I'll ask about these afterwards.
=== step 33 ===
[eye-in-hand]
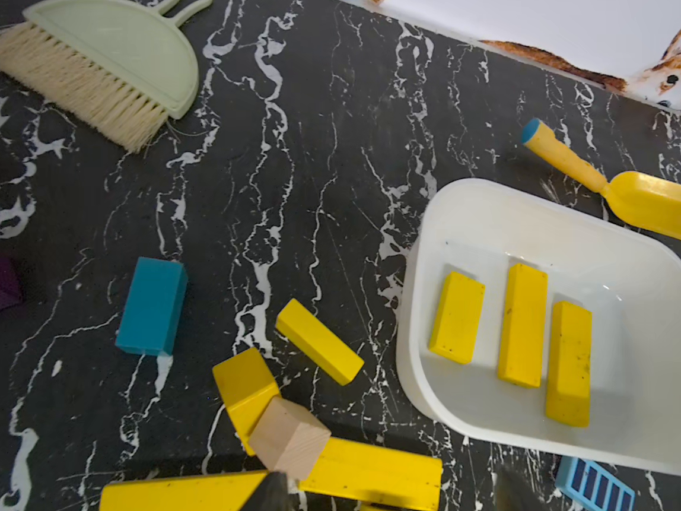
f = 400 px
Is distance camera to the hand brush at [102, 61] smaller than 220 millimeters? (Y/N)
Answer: N
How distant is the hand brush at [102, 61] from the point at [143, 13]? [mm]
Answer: 55 millimeters
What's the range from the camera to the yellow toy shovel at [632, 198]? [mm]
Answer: 374 millimeters
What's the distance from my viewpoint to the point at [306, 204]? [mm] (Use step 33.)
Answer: 316 millimeters
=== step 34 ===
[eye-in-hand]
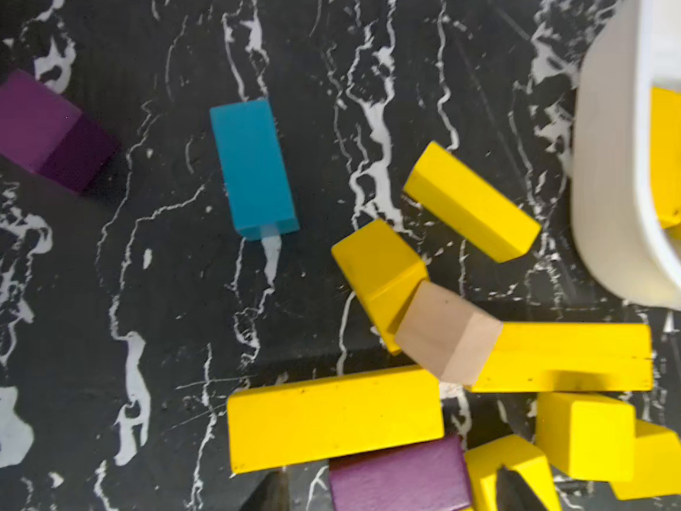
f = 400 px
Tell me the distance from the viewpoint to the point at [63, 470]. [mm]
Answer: 181 millimeters
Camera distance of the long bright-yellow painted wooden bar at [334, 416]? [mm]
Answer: 168 millimeters
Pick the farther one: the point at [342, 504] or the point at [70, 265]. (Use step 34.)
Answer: the point at [70, 265]
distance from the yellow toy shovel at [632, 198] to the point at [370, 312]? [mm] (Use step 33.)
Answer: 304 millimeters
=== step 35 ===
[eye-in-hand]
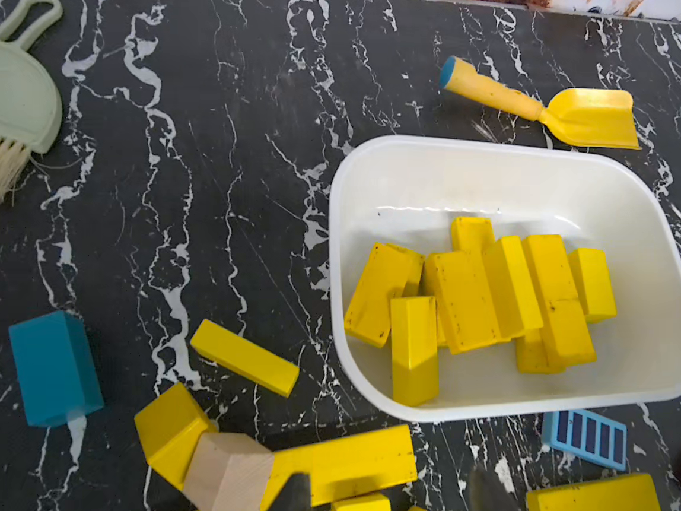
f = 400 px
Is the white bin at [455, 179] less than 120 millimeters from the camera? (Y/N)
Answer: N
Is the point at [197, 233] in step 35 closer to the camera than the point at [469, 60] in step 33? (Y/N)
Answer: Y
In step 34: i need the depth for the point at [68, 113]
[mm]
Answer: 171 millimeters
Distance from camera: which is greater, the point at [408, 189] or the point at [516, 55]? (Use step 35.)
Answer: the point at [516, 55]
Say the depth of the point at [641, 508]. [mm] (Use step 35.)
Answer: 231 millimeters
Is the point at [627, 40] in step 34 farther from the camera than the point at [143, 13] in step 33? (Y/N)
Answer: N
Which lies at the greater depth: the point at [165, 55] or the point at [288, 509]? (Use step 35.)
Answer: the point at [165, 55]
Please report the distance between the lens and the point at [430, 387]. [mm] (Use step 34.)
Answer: 169 millimeters
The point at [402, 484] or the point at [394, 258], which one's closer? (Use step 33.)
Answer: the point at [402, 484]
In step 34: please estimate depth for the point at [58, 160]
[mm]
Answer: 176 millimeters
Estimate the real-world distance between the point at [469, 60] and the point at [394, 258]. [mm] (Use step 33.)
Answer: 234 millimeters
